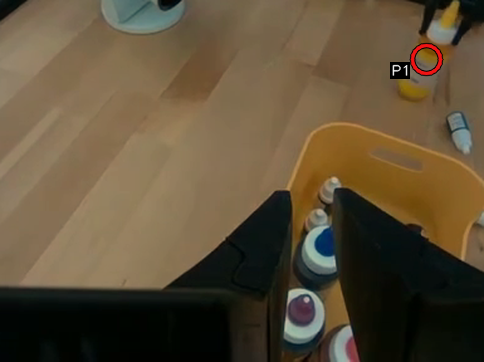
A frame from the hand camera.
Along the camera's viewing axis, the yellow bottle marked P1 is 42.0 centimeters out.
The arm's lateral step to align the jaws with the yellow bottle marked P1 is 15.7 centimeters to the right.
